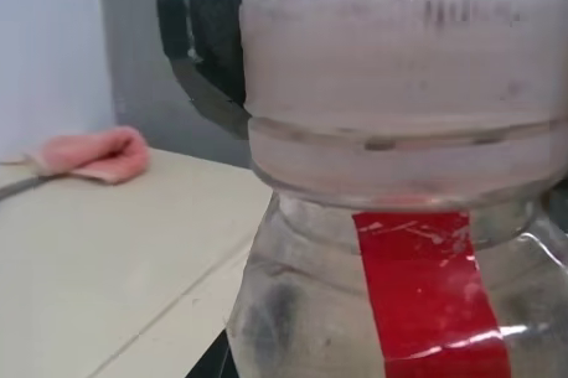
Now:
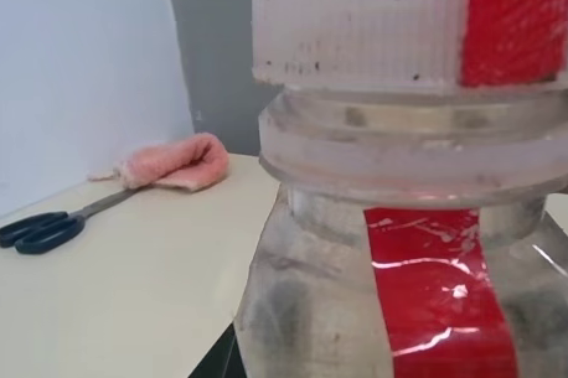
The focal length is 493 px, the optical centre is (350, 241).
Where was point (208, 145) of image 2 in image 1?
[129, 139]
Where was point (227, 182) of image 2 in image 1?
[146, 177]
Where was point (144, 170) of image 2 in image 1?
[59, 159]
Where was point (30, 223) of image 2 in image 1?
out of view
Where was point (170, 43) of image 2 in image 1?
[95, 27]
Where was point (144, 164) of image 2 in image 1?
[59, 153]
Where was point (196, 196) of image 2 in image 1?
[114, 189]
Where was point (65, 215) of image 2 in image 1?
out of view
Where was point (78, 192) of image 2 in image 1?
out of view
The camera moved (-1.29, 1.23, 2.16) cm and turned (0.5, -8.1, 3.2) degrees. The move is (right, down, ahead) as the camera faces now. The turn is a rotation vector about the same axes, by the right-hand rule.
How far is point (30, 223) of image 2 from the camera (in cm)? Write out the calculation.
Same point in image 1: out of view, so can't triangulate
Depth by eye ~ 53.4 cm
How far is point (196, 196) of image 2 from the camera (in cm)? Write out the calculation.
Same point in image 1: (114, 189)
Lens distortion: small
With the camera's turn undone = (114, 189) rotated by (-0.5, 8.1, -3.2) degrees = (193, 207)
Shift in y = 207 - 196 = 11 px
Pixels from centre = 207 - 241 = -34 px
Depth = (focal length * move down - pixels from centre * move ahead) / shift = (493 * 1.23 - (-34) * 2.16) / 11 = (606.39 - (-73.44)) / 11 = 679.83 / 11 = 61.8 cm
